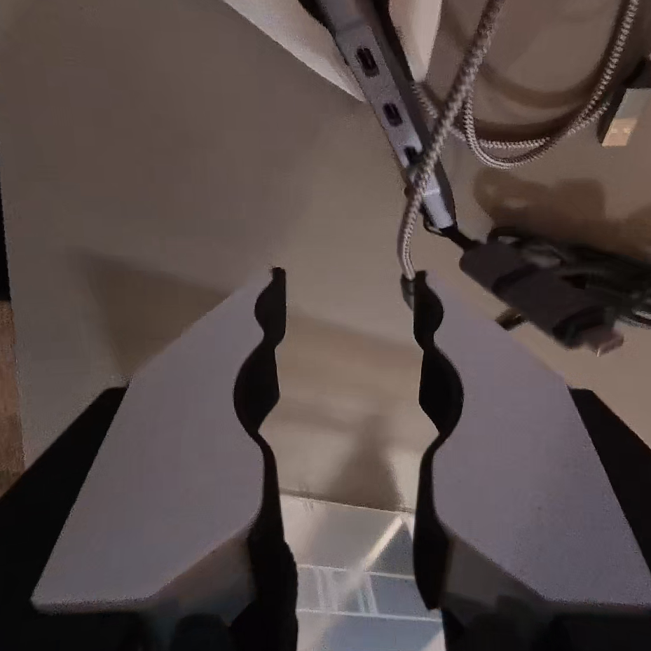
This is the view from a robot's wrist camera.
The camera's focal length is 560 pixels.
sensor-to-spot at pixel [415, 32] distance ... 12.5 cm
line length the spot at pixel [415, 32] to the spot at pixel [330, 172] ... 11.0 cm
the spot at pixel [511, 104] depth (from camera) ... 22.7 cm
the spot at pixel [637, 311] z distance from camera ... 27.7 cm
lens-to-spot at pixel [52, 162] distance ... 21.7 cm
